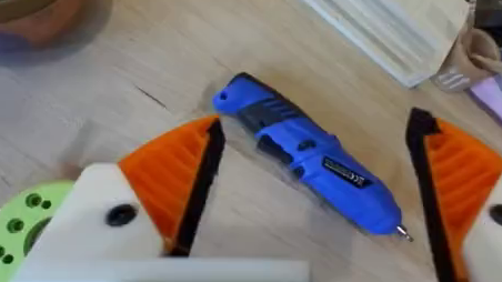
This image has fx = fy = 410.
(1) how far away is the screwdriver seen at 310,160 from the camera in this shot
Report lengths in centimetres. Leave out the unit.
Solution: 35.3
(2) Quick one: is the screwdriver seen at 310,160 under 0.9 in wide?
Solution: no
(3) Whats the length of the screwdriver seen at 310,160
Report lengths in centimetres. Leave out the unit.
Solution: 22.2
